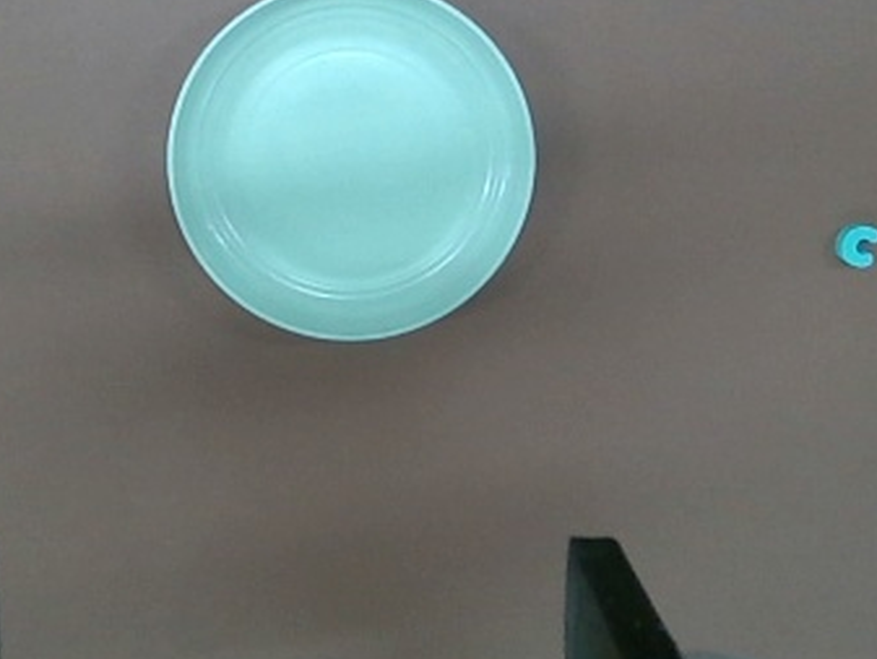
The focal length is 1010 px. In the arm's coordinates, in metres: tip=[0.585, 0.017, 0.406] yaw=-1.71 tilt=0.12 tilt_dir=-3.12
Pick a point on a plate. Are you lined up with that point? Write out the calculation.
Plate: pixel (352, 134)
Going straight down, the gripper lands at: (312, 144)
Gap right in the image ~ 0.023 m
Gap up in the image ~ 0.005 m
Image right, in the arm's axes = (cos(yaw), sin(yaw)) = (cos(-1.71), sin(-1.71)) = (-0.139, -0.990)
Image up, in the arm's axes = (-sin(yaw), cos(yaw)) = (0.990, -0.139)
Move = gap right * image right + gap up * image up = 0.023 * (-0.139, -0.990) + 0.005 * (0.990, -0.139) = (0.002, -0.023) m
Target = tip + move = (0.585, 0.017) + (0.002, -0.023) = (0.587, -0.006) m
Length of the move = sqrt(0.002**2 + (-0.023)**2) = 0.023 m
Lined up (within 0.02 m)? 0.023 >= 0.02, so no
